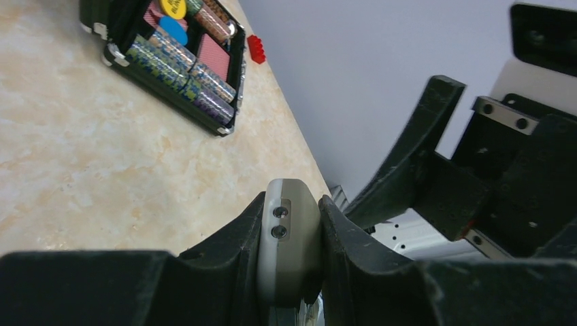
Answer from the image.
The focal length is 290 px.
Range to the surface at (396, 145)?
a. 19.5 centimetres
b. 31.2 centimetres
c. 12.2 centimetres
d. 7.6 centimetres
a. 19.5 centimetres

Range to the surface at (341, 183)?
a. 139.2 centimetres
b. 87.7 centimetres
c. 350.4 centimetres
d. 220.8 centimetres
b. 87.7 centimetres

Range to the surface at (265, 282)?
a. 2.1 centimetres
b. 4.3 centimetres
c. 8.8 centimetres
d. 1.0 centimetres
c. 8.8 centimetres

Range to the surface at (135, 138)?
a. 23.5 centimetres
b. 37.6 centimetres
b. 37.6 centimetres

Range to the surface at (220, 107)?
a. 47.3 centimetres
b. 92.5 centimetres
a. 47.3 centimetres

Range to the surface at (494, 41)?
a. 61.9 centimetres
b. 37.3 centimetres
a. 61.9 centimetres

